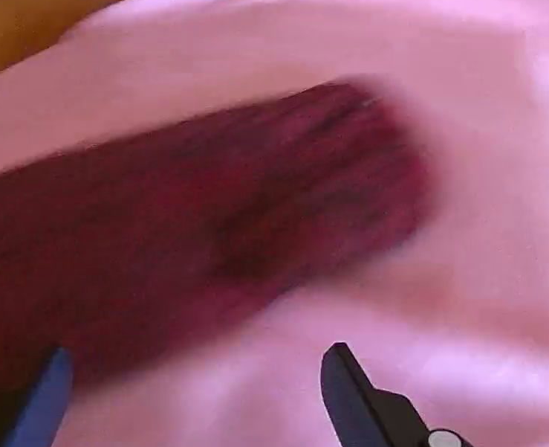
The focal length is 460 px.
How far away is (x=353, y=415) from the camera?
8.9 cm

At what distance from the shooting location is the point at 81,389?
0.136m

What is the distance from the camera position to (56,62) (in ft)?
1.047

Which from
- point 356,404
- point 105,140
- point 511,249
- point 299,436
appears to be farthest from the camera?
point 105,140

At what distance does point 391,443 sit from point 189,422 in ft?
0.238

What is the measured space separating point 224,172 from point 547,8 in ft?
0.909

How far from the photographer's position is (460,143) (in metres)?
0.195

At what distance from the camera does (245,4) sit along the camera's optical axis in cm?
32.5

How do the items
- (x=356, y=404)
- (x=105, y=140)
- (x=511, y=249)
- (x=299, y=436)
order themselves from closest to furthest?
(x=356, y=404)
(x=299, y=436)
(x=511, y=249)
(x=105, y=140)

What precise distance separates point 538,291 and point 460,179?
0.194 feet

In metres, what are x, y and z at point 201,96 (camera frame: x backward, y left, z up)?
(-0.245, 0.039, 0.071)

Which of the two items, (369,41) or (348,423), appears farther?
(369,41)

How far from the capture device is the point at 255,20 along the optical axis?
303 mm

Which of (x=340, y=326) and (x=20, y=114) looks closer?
(x=340, y=326)

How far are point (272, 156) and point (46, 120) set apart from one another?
150 mm

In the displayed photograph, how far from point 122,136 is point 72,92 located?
80mm

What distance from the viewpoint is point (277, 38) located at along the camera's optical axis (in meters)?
0.280

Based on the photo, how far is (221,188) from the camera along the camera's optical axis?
194 mm

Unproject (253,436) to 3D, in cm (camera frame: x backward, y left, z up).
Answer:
(-12.2, 0.4, -6.1)

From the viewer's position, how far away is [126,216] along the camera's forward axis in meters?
0.188

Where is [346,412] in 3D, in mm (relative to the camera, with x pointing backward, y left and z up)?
(-93, -17, -41)

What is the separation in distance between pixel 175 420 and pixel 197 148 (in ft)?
0.424

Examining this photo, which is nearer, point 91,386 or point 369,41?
point 91,386
